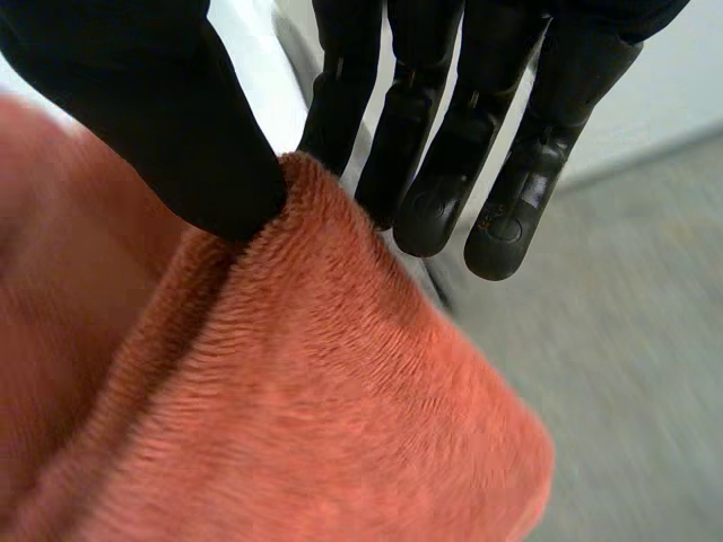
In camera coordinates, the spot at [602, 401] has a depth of 0.614 metres.
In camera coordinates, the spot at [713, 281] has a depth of 0.628 metres.
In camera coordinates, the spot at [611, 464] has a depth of 0.571 metres.
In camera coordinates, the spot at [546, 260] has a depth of 0.773 metres.
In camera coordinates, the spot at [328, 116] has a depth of 0.137 metres.
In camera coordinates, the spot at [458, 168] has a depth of 0.125 metres.
